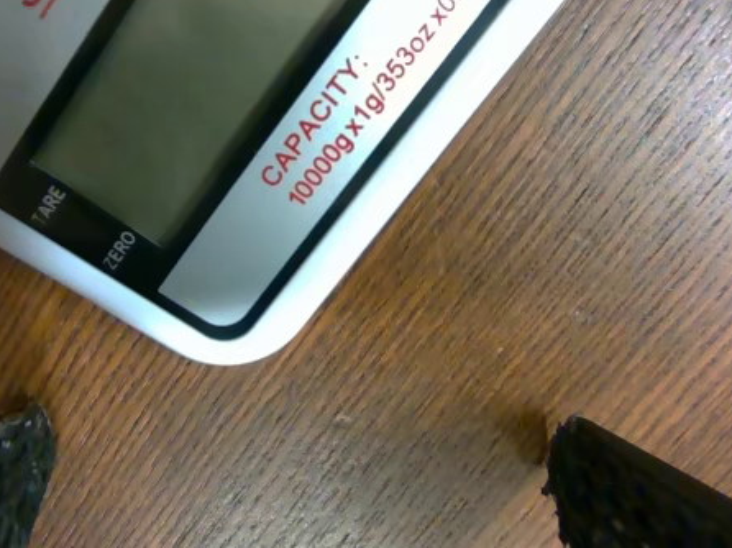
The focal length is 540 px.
Please say if the scale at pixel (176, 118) is on the left or right of the tool. Compared with the jaws, the scale is off to the left.
How far do you have to raise or lower the gripper, in its own frame, to point straight at the scale? Aligning the fingers with the scale, as seen in the wrist camera, takes a vertical move of 58 millimeters up.
